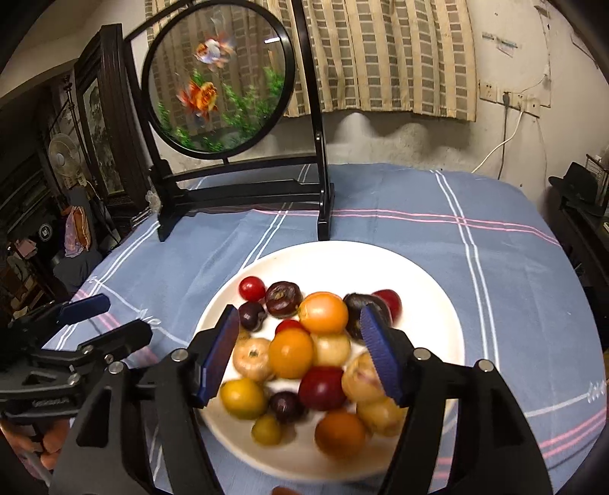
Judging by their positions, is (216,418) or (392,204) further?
(392,204)

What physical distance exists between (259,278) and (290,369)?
0.121 metres

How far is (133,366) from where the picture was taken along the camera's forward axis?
0.207 metres

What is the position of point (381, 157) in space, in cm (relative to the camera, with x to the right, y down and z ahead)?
(34.1, -39.2, 91.1)

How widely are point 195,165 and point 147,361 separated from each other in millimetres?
1244

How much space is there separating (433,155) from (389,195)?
0.652m

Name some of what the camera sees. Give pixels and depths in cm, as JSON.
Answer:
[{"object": "deep red fruit", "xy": [322, 387], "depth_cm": 14.6}, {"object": "dark purple fruit", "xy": [284, 299], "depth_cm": 24.0}, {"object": "blue checked tablecloth", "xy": [381, 206], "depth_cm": 37.3}, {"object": "white round plate", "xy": [430, 289], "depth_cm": 21.2}, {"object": "orange", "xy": [324, 313], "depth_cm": 17.7}, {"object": "small red tomato", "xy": [252, 288], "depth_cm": 24.6}]

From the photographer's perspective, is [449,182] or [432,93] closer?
[449,182]

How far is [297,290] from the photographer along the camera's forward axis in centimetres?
24.7

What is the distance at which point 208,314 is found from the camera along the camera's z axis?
0.229 metres

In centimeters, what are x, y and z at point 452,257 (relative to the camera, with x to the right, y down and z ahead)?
(19.6, 1.2, 25.8)

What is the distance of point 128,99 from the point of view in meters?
0.946

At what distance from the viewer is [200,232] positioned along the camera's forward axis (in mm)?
409

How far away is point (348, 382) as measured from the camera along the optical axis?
0.436ft

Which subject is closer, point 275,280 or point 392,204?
point 275,280

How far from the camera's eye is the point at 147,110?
0.324 meters

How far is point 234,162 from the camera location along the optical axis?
1.266 ft

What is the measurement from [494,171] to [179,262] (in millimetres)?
1173
